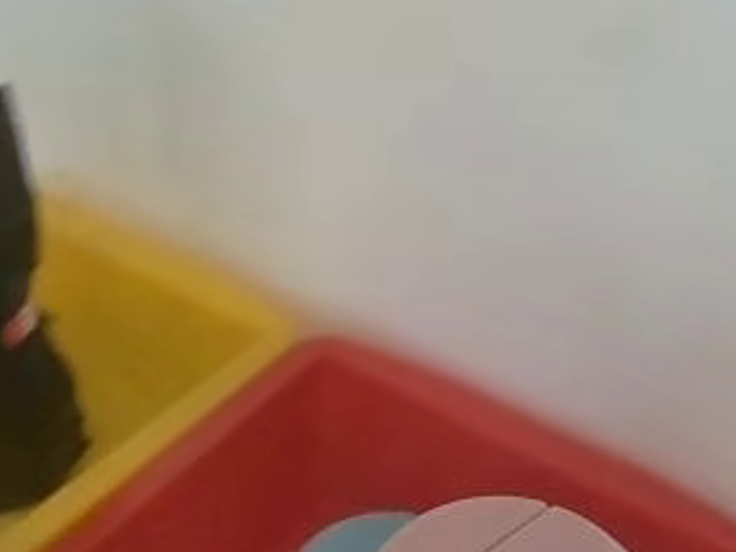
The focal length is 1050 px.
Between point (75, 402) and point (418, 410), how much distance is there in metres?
0.127

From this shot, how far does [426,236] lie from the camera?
13.12 inches

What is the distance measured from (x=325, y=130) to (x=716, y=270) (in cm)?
13.0

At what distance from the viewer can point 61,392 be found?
36.5cm

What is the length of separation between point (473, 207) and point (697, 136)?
2.97 inches

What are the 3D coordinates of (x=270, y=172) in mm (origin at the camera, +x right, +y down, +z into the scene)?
(-32, -34, 361)

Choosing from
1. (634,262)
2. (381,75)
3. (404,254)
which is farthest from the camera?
(404,254)

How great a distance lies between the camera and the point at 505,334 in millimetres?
331

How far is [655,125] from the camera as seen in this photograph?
0.883 ft

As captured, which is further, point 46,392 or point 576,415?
point 46,392

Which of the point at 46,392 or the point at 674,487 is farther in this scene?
the point at 46,392

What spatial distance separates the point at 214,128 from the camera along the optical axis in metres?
0.367

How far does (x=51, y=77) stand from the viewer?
0.407 meters

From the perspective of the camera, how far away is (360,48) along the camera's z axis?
315 millimetres

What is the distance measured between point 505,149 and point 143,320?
0.531 feet

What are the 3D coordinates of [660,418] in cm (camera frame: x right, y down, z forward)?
(8.9, 4.3, 31.0)

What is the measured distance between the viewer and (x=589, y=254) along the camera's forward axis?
0.300 metres

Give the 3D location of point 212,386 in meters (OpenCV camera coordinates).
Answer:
(-0.049, 0.036, 0.335)

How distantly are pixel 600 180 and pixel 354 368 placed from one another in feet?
0.343

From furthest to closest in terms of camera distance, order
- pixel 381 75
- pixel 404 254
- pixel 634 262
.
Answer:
1. pixel 404 254
2. pixel 381 75
3. pixel 634 262

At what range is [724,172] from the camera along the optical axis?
26.4 centimetres

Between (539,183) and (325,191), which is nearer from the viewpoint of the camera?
(539,183)

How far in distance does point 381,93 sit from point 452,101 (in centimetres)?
2.5
